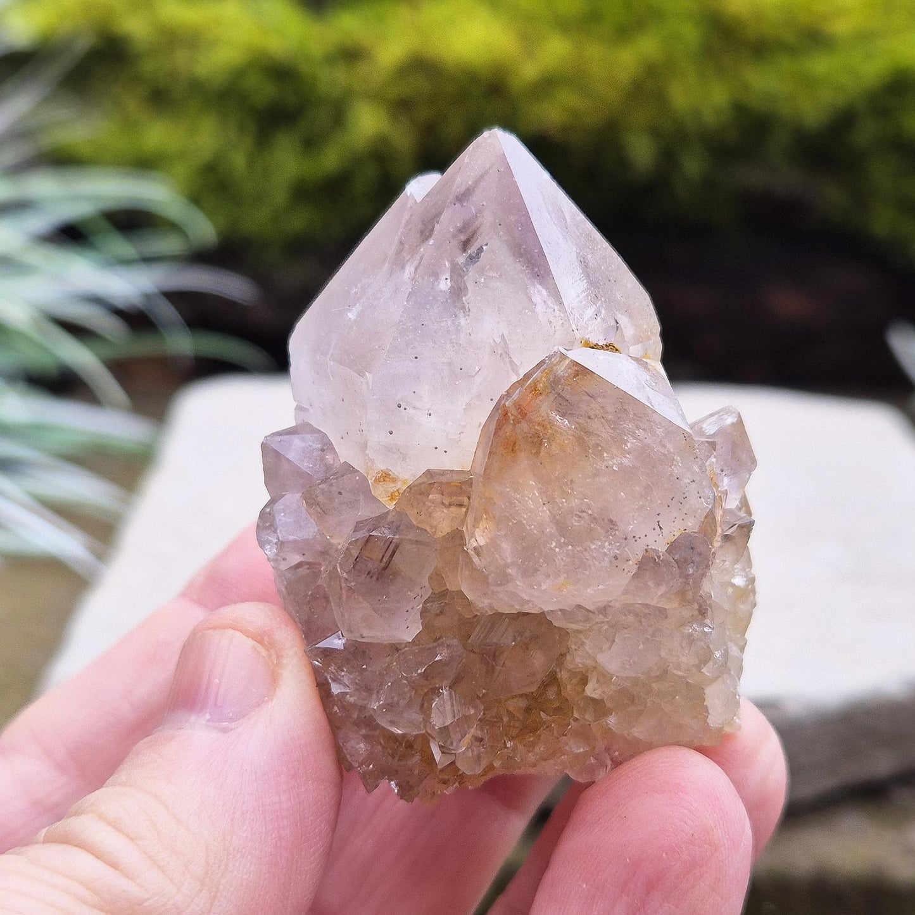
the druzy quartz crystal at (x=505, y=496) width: 52 mm.
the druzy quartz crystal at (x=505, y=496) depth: 150 mm.
